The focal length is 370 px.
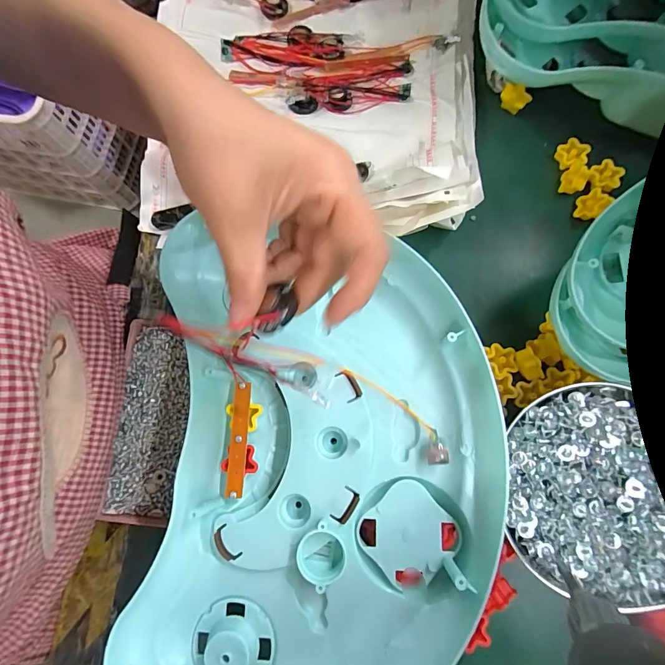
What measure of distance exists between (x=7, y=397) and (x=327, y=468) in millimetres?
177

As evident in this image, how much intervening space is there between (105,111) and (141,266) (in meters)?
0.157

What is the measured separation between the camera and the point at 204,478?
255mm

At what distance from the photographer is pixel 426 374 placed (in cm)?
26.2

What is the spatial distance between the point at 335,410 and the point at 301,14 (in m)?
0.396

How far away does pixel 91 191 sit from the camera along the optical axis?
3.456 ft

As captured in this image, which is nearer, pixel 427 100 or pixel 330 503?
pixel 330 503

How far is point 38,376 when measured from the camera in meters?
0.171

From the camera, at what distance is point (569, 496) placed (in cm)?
24.2

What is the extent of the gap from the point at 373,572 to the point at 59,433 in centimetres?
21.8

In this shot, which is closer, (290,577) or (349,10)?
(290,577)

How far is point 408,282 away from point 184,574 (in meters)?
0.244

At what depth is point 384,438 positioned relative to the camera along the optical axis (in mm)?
256

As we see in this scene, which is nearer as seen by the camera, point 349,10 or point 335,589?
point 335,589

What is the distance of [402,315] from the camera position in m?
0.269

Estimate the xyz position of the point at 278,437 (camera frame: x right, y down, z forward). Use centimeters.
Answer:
(-4.1, 7.9, 27.9)

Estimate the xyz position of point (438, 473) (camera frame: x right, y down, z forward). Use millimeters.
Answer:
(71, 94, 246)

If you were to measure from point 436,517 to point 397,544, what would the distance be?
1.23 inches

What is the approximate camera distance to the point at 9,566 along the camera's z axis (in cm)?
15.6

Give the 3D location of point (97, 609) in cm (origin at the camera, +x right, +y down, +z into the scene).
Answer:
(-18.4, 21.7, 28.9)

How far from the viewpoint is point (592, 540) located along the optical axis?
0.232 metres
